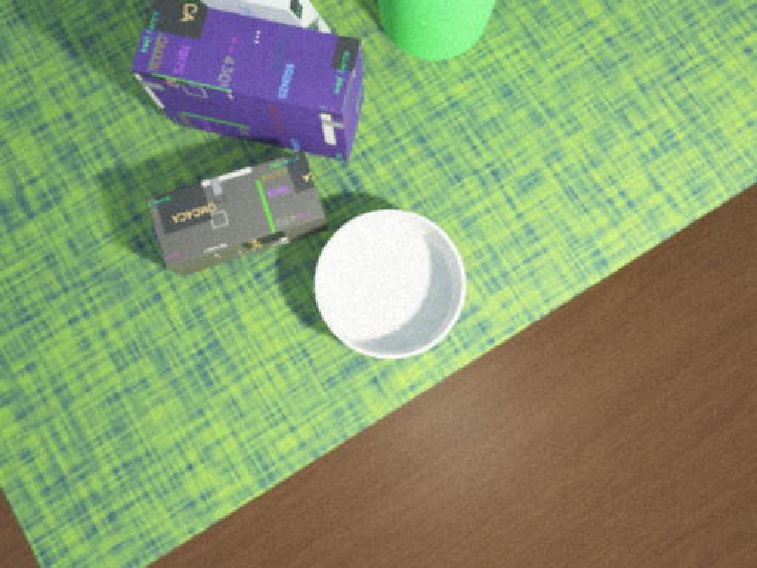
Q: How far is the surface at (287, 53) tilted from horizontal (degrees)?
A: 0°
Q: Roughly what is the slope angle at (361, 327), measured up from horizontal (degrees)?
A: 0°
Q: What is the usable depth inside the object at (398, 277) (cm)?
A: 2 centimeters
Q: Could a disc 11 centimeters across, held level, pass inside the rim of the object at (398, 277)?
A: no
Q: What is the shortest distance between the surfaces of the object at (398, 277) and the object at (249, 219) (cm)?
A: 1 centimeter
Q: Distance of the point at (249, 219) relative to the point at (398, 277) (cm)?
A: 9 centimeters
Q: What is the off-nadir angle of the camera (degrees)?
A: 9°
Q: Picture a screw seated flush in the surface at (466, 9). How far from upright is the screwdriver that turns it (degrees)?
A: 87°
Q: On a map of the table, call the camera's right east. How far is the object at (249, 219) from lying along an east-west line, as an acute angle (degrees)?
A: 18°
